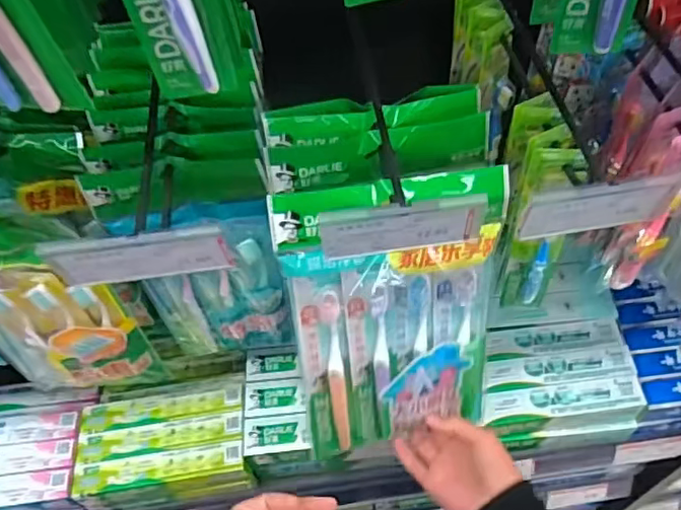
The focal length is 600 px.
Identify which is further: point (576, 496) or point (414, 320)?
point (576, 496)

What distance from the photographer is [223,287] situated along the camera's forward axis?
0.58m

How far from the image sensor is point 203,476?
672mm

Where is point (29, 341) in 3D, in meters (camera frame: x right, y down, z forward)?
(-0.277, 0.079, 0.574)

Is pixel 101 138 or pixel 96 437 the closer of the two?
pixel 101 138

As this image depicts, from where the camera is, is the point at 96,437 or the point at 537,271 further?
the point at 96,437

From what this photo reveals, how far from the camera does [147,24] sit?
1.029 ft

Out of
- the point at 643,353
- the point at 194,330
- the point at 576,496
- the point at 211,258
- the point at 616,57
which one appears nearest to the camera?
the point at 211,258

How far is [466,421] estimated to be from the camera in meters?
0.55

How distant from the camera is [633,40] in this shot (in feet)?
1.62

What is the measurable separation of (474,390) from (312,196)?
0.876ft

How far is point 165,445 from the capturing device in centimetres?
70.2

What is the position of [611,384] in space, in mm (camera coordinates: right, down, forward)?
(321, 153, 681)

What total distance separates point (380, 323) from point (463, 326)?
7.5 centimetres

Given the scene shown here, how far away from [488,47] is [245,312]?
0.34m

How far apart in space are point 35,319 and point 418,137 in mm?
365

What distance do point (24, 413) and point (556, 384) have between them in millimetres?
638

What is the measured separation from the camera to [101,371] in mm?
625

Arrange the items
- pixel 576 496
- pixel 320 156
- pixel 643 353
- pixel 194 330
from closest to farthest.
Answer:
pixel 320 156 < pixel 194 330 < pixel 643 353 < pixel 576 496

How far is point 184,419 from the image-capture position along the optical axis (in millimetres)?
718

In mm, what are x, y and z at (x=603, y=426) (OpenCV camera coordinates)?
(318, 207, 695)

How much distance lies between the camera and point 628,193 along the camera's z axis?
14.56 inches

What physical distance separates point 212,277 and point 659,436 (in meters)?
0.57
